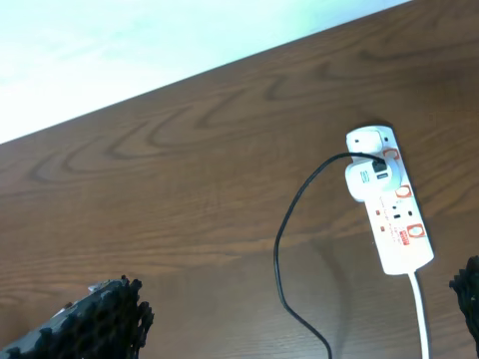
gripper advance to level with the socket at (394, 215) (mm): 300
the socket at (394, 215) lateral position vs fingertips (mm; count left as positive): -142
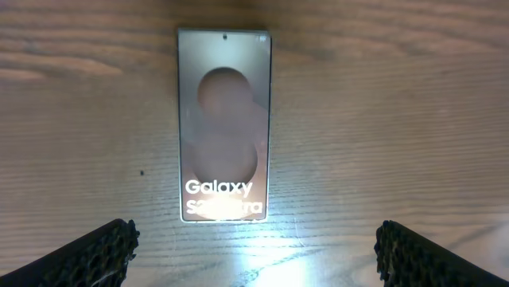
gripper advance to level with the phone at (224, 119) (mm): 135
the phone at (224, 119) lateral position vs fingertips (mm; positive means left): +27
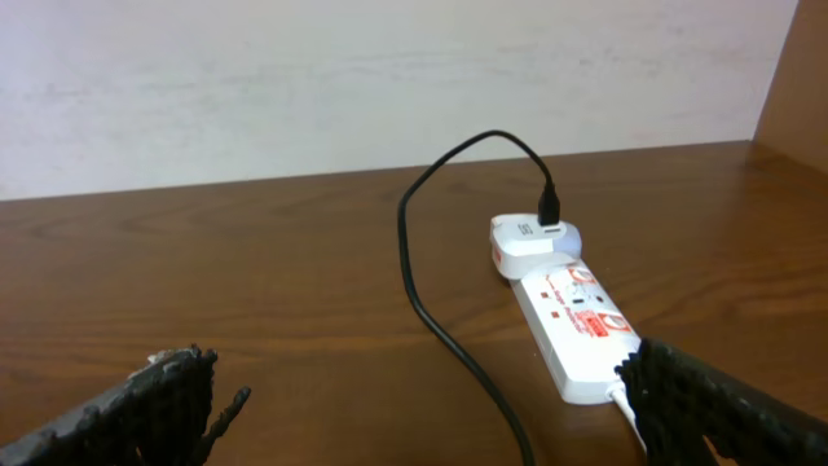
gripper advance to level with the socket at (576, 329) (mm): 170
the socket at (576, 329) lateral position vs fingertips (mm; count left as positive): -117
